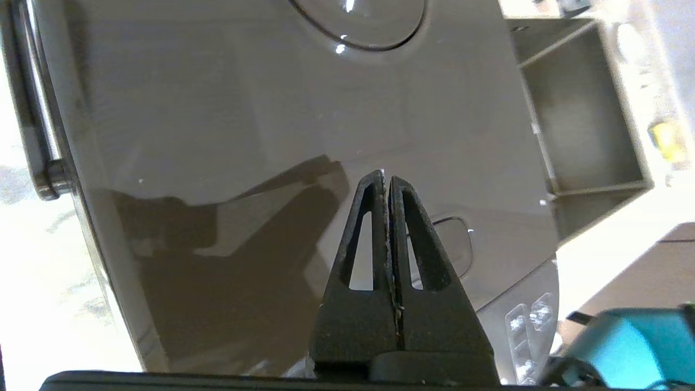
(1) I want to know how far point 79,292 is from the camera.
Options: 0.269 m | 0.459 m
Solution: 0.269 m
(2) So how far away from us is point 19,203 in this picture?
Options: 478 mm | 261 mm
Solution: 261 mm
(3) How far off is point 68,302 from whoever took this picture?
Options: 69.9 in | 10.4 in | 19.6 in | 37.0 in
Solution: 10.4 in
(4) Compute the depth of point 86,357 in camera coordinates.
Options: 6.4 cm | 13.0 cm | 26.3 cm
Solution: 26.3 cm
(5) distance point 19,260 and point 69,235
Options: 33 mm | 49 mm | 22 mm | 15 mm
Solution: 33 mm
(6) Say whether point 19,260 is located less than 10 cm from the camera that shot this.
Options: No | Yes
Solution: No
